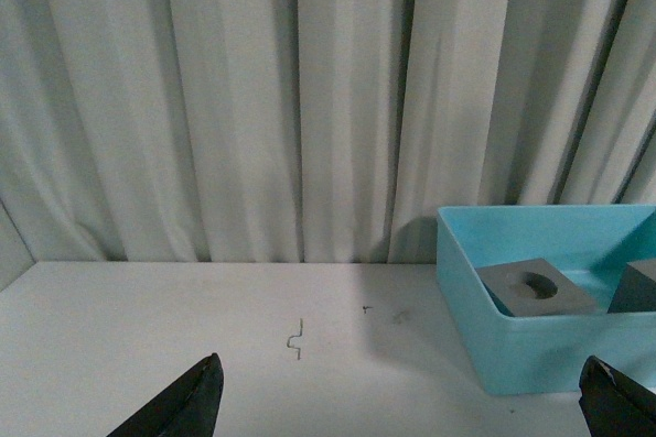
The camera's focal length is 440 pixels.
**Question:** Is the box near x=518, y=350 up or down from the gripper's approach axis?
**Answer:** Move the gripper down.

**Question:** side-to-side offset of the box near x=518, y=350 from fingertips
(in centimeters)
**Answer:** Estimate: 14 centimeters right.

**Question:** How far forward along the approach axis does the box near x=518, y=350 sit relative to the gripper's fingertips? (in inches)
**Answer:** Approx. 9 inches.

